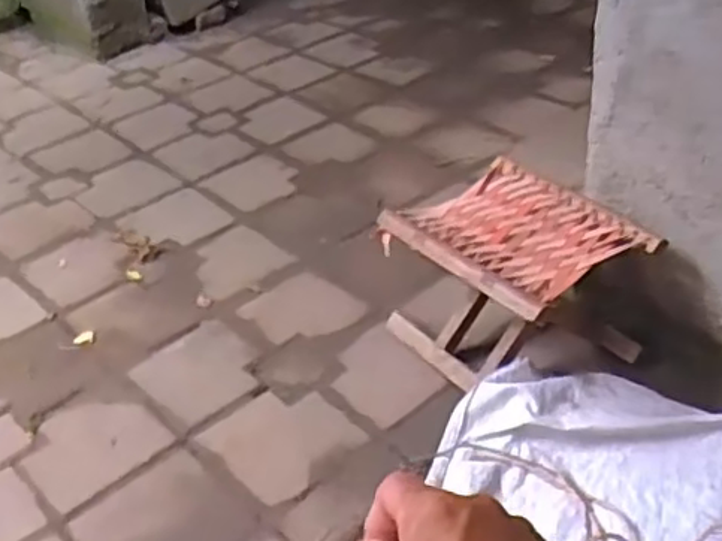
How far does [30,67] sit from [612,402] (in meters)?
2.113

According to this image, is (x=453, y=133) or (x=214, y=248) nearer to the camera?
(x=214, y=248)

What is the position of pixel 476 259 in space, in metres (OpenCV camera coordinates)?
(0.162, -0.016, 1.199)

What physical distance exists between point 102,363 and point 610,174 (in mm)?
867

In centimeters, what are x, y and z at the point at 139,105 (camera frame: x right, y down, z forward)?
(-59.2, -44.2, 229.3)

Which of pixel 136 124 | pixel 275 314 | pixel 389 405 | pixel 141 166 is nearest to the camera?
pixel 389 405

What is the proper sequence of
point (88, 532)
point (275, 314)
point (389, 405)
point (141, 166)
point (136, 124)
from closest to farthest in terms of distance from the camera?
point (88, 532)
point (389, 405)
point (275, 314)
point (141, 166)
point (136, 124)

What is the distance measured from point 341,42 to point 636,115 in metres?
1.584

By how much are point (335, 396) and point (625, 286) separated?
51.2 centimetres

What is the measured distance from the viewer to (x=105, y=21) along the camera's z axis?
250.9 centimetres

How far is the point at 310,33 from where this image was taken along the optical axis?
269.9 centimetres

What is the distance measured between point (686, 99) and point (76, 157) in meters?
1.448

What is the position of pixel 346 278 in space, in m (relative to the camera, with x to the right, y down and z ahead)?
(-0.027, 0.015, 1.564)

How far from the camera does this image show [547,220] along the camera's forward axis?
50.07 inches

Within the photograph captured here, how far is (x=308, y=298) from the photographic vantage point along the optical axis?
1.526m

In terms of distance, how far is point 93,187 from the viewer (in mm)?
1931

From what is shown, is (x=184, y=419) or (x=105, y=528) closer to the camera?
(x=105, y=528)

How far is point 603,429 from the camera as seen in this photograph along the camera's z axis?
1.211 m

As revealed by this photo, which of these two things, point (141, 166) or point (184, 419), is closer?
point (184, 419)

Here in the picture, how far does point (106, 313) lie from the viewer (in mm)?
1545

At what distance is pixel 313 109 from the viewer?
219.9 centimetres

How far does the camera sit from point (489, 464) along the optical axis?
1.178 metres

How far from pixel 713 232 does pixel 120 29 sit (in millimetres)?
1936
